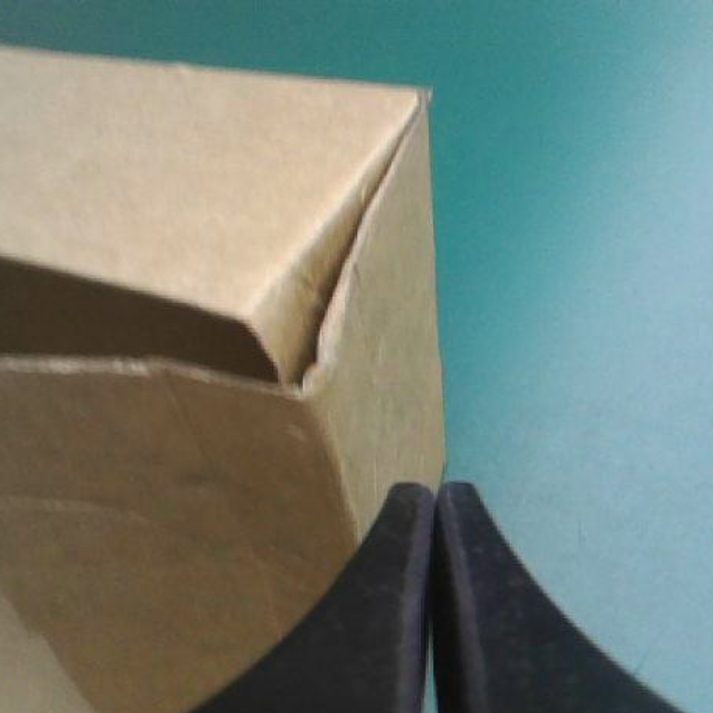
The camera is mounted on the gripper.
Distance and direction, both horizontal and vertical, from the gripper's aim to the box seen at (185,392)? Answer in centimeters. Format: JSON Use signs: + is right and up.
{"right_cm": -4.8, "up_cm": 1.0}

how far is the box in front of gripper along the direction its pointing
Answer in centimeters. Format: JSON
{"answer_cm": 3.4}

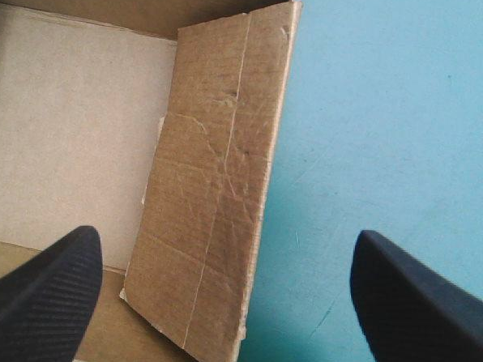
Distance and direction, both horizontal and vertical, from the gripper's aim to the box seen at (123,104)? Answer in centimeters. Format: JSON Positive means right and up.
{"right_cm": -7.5, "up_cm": 0.1}

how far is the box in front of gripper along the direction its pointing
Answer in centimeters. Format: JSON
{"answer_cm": 18.6}

